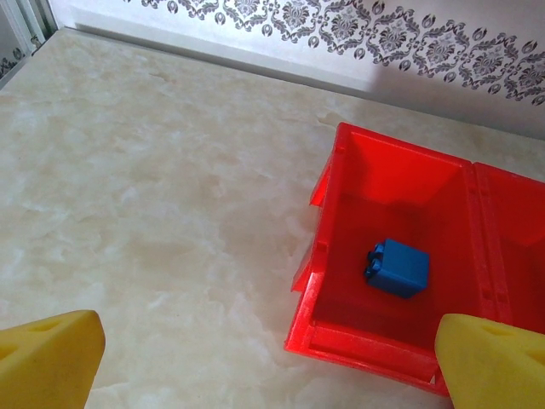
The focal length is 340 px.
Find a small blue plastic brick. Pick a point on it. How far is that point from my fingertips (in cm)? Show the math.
Where the fingertips would meet: at (269, 329), depth ≈ 9.4 cm
Small blue plastic brick: at (398, 268), depth ≈ 26.9 cm
Forward = object depth − fingertip depth = 26.9 − 9.4 = 17.5 cm
Right of the fingertips ≈ 10.5 cm
Down from the fingertips ≈ 1.5 cm
Straight-line distance = √(forward² + right² + down²) = √(17.5² + 10.5² + 1.5²) = 20.5 cm
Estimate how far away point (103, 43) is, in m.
0.421
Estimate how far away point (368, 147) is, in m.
0.286
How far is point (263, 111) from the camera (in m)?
0.396
